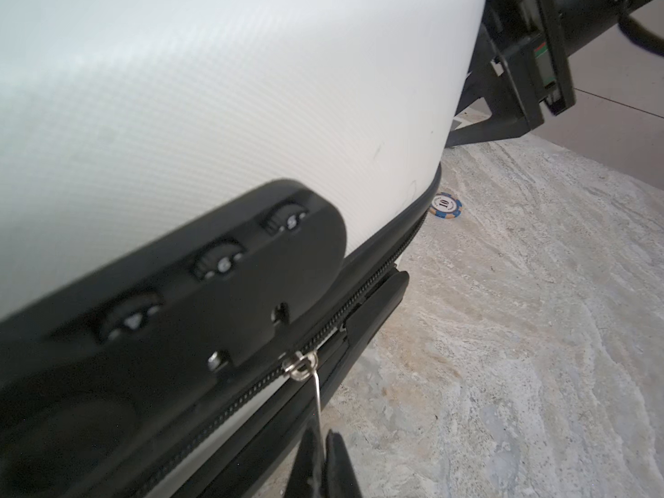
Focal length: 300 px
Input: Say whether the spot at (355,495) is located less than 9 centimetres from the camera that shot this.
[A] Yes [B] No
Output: A
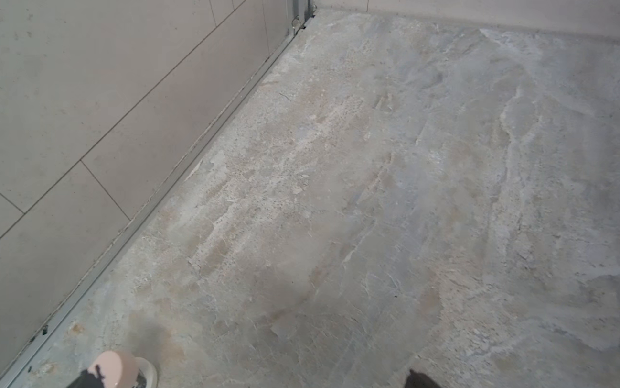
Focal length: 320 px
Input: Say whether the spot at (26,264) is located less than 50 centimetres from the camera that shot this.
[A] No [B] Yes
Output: B
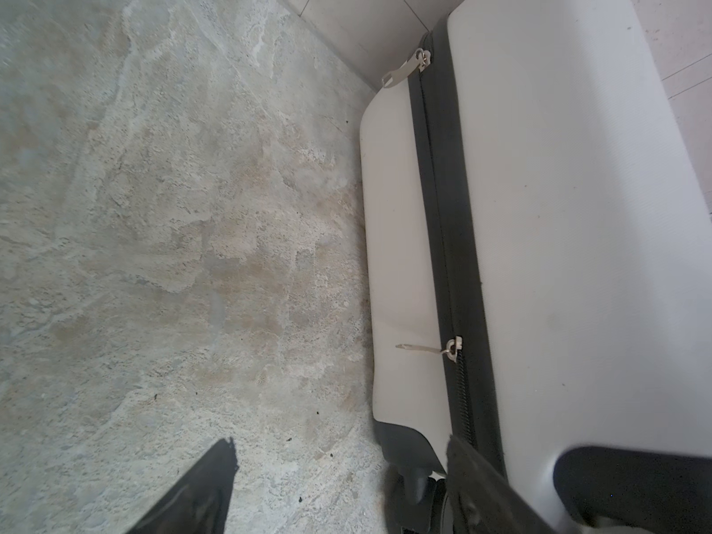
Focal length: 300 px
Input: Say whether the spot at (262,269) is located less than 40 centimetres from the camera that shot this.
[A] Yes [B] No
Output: A
